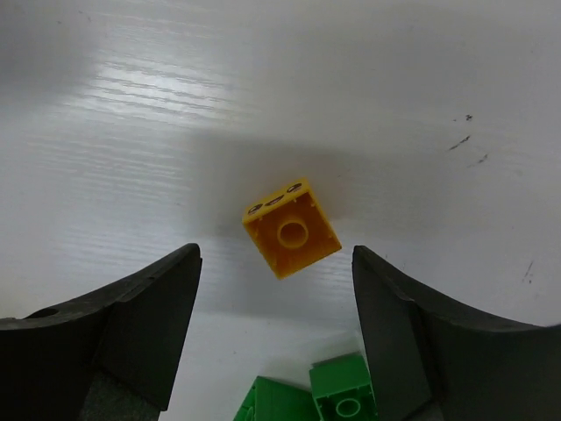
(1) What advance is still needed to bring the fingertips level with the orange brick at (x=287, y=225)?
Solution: ~7 mm
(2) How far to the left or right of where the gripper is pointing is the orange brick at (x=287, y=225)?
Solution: 5 mm right
